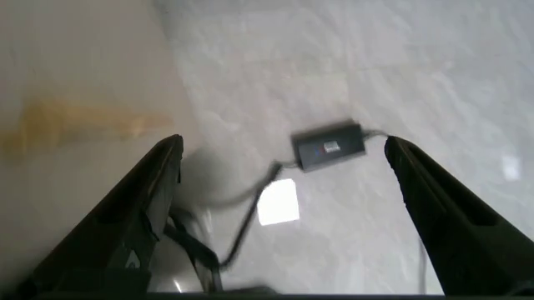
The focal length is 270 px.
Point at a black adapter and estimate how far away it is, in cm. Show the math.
Position in the image: (329, 145)
Opposite edges: (296, 154), (363, 135)
Span in the image = √((363 - 296)² + (154 - 135)²) = 70 px
Real span ≈ 20.3 cm
Distance from the camera = focal length × real span / span in the image = 270 × 20.3 / 70 = 78.3 cm
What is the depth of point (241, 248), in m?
0.819
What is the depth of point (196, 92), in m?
0.763
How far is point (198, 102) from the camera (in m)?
0.766
